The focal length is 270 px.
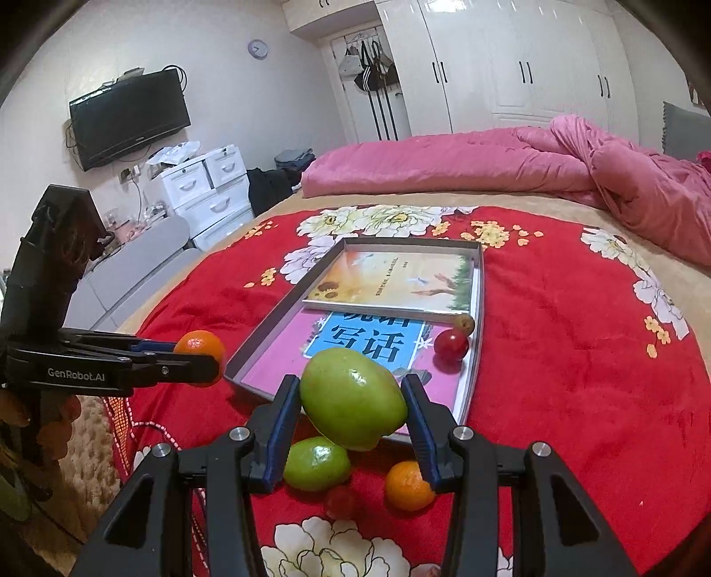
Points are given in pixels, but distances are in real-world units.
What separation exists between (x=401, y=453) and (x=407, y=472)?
3.0cm

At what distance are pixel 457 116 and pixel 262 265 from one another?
2.502 m

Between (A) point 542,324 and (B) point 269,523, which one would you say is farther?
(A) point 542,324

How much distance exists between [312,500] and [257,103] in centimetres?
266.0

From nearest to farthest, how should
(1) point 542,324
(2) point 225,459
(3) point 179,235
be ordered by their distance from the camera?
(2) point 225,459, (1) point 542,324, (3) point 179,235

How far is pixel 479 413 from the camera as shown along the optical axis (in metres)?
0.191

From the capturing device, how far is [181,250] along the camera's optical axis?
1.184 m

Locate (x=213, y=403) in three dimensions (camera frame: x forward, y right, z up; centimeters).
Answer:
(25.4, -15.1, -10.0)

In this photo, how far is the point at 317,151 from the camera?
2621mm

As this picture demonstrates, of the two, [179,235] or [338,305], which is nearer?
[338,305]

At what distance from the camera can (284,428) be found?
0.082 meters

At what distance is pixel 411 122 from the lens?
7.001 feet

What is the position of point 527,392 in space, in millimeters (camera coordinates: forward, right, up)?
(191, 149, -70)

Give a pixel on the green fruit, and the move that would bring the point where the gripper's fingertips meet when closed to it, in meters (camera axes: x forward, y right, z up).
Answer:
[353, 397], offset (-0.036, -0.001, 0.006)

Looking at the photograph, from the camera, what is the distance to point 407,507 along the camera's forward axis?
0.469ft

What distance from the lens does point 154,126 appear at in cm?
99.4

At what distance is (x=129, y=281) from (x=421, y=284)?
1252mm

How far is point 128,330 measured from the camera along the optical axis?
0.456 metres
